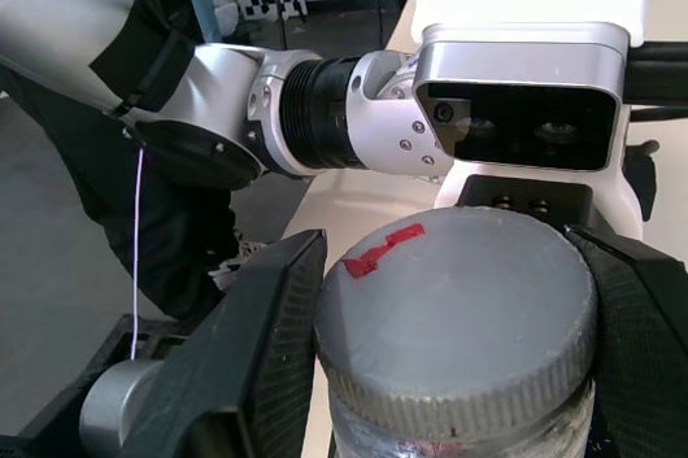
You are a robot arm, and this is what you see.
From the image, the width of the lid is estimated at 4.5 centimeters.
The distance from the camera to the lid is 7.9 centimeters.
